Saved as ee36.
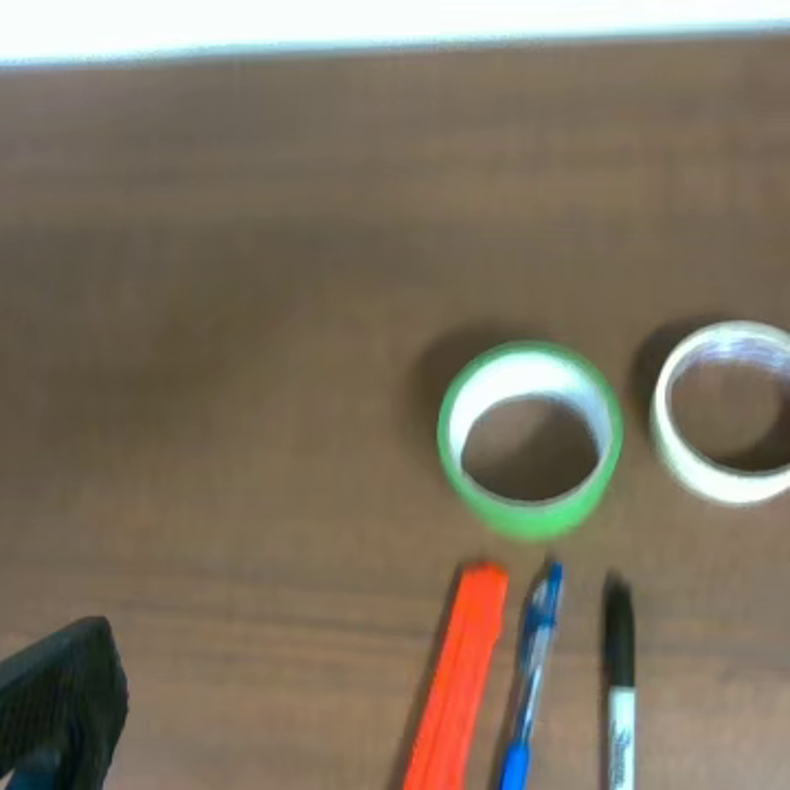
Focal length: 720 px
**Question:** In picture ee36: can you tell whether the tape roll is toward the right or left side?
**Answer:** Right

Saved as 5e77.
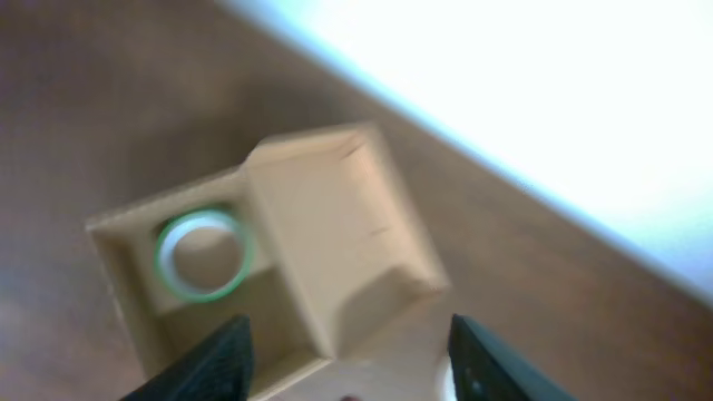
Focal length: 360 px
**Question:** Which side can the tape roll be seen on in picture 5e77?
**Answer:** Left

